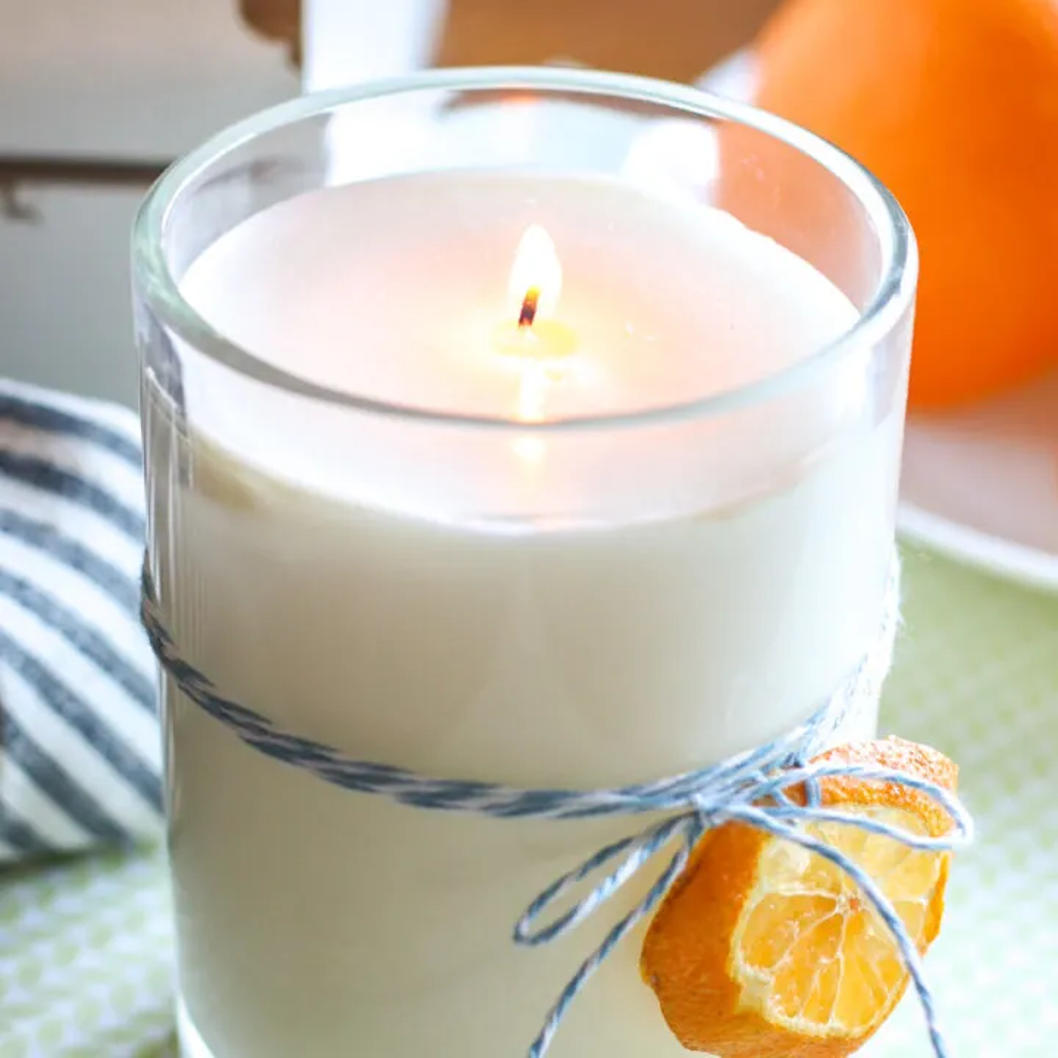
Of the orange fruit at (800, 922) and the point at (131, 109), the camera is farther from the point at (131, 109).
The range from the camera to the candle flame is two hundred seventy-eight millimetres.
Measured point to point, the point at (318, 491) and the candle at (484, 584) are eighteen millimetres apart.
The estimated depth of the point at (318, 491) from the camera is two hundred forty-six millimetres.
Between the candle at (484, 584) and the point at (973, 343), the more distant from the lens is the point at (973, 343).
Measured from the camera, the point at (775, 325) is two hundred seventy-one millimetres away.
